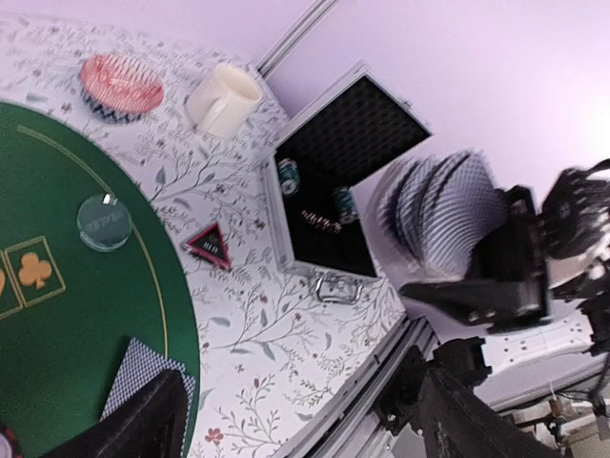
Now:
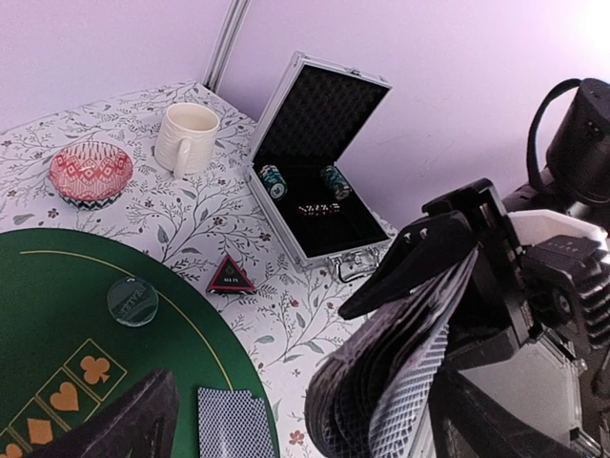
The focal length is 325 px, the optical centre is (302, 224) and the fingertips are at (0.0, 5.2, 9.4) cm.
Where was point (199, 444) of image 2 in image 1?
[108, 397]
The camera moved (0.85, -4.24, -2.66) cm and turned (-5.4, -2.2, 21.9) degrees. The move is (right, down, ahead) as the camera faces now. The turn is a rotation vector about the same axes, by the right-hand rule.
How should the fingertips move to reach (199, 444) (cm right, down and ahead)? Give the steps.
Match in image 1: (108, 397)
Lens distortion: large, but it mostly cancels out here
Corrected for the turn = (108, 397) rotated by (5.4, 2.2, -21.9) degrees = (201, 410)
Parallax in y = 410 − 444 = -34 px
Pixels from centre = 410 − 224 = 186 px
Depth = (focal length × move down − pixels from centre × move ahead) ÷ parallax = (325 × (-4.24) − 186 × (-2.66)) ÷ (-34) = (-1378 − (-494.76)) ÷ (-34) = -883.24 ÷ (-34) = 26.0 cm
Right of the camera ≈ -10.1 cm
Down from the camera ≈ 21.6 cm
From the fingertips = (right, down, depth) − fingertips = (-10.1, 21.6, 26.0) − (0.0, 5.2, 9.4) = (-10.1, 16.4, 16.6) cm
Between the fingers? no
